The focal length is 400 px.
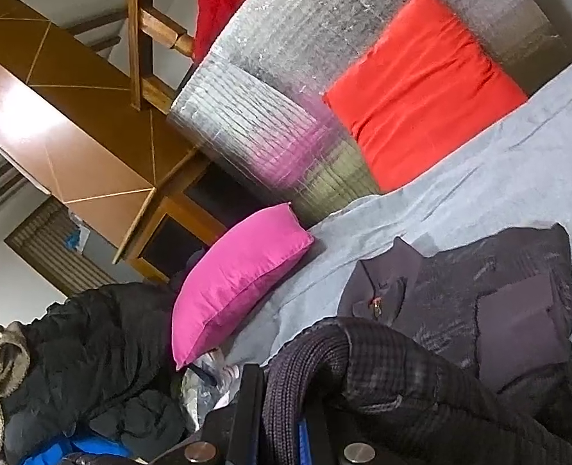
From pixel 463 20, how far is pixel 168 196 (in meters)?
0.914

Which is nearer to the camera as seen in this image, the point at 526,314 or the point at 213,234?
the point at 526,314

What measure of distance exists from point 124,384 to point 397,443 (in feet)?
2.855

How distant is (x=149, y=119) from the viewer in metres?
1.212

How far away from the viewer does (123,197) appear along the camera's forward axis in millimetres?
1154

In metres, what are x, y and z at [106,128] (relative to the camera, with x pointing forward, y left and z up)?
(1.094, 0.548, 0.329)

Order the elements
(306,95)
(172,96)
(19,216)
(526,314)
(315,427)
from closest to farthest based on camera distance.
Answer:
(315,427) < (526,314) < (306,95) < (172,96) < (19,216)

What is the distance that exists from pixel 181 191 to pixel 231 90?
0.332 m

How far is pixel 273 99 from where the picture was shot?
1028 millimetres

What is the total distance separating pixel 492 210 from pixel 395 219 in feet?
0.807

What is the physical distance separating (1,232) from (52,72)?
12.194 ft

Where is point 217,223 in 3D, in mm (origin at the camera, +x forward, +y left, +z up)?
(1166, 204, 28)

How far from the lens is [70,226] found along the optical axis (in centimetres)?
414.2

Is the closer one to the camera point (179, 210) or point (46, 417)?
point (46, 417)

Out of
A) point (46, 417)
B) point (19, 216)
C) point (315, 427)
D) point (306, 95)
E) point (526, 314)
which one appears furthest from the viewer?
point (19, 216)

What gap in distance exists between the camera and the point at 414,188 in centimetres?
71.2

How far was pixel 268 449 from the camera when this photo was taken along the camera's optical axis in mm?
88

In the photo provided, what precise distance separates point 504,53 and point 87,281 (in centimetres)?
441.7

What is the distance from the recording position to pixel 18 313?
3516mm

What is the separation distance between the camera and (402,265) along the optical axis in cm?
55.5

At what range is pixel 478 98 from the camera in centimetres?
67.4

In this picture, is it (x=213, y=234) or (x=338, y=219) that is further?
(x=213, y=234)

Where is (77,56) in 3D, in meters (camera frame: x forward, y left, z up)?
(1.164, 0.734, 0.647)
